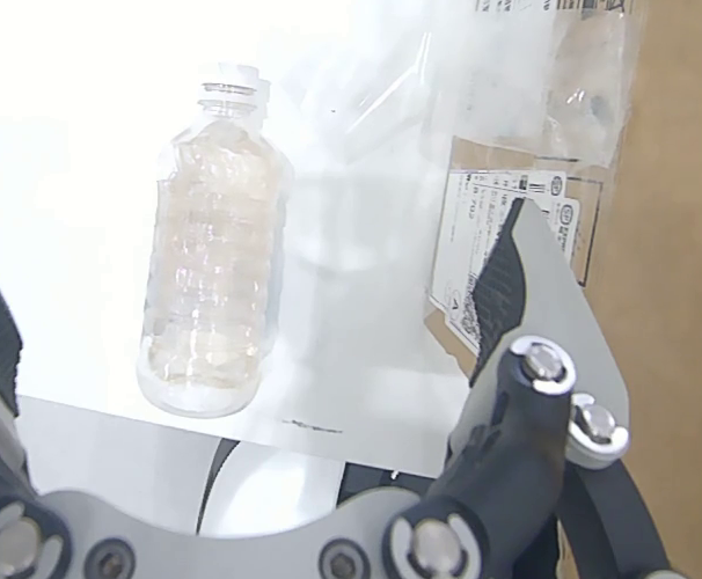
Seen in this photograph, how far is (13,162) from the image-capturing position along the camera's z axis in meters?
0.293

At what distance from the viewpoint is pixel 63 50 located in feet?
0.918

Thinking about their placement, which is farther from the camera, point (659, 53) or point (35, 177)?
point (35, 177)

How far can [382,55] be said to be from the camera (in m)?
0.308

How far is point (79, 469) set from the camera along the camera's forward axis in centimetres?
94.4

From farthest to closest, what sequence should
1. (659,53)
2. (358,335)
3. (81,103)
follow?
(358,335) → (81,103) → (659,53)

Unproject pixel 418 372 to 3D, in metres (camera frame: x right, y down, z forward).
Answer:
(0.039, 0.048, 0.362)

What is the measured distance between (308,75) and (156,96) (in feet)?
0.294

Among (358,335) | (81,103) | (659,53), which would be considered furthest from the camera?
(358,335)

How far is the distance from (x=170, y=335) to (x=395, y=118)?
0.577ft

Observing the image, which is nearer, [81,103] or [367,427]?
[81,103]

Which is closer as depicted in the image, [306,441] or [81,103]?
[81,103]

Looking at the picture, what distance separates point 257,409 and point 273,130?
0.561ft

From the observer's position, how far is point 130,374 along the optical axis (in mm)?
338

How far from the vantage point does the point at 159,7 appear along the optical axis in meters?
0.282

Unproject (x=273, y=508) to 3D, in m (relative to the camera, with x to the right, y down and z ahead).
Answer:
(-0.058, 0.160, 0.437)

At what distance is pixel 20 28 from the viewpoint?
272 mm

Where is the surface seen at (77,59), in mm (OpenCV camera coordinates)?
(-157, -131, 282)

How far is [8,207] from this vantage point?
30.0 centimetres

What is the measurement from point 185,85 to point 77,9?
0.079 meters

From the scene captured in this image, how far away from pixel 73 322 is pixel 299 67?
0.678ft

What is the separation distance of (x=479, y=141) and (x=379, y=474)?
0.736 feet

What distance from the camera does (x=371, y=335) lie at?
352mm
